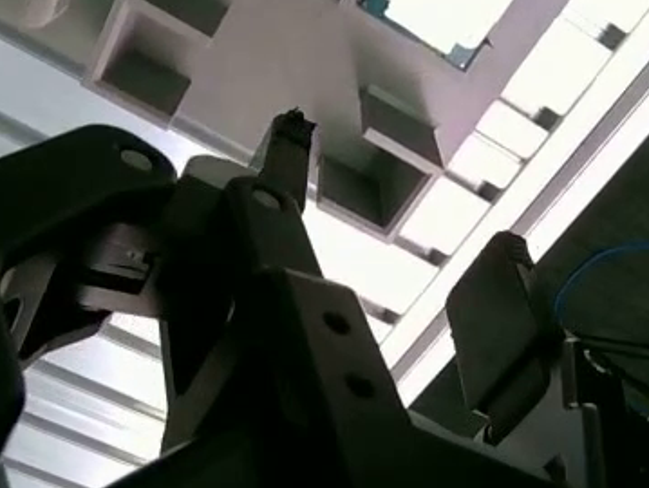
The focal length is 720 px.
Depth estimate for the spot at (400, 84), please.
(A) 28.4 cm
(B) 15.6 cm
(C) 8.5 cm
=> A
does the spot at (572, 290) sit further than 69 cm away from the lens
(A) Yes
(B) No
=> A
Which of the spot at (557, 183) and the spot at (642, 364) is at the front, depth-wise?
(A) the spot at (642, 364)
(B) the spot at (557, 183)
=> B
Given 50 cm, is the spot at (69, 394) nearer the camera than that?
(A) No
(B) Yes
=> B
At what distance from the camera does the spot at (418, 431) appear?
(A) 5.1 cm
(B) 8.1 cm
=> B
Tell me the distance between the camera and the spot at (557, 281).
(A) 131.8 cm
(B) 416.0 cm
(C) 739.1 cm
(D) 234.2 cm
=> A
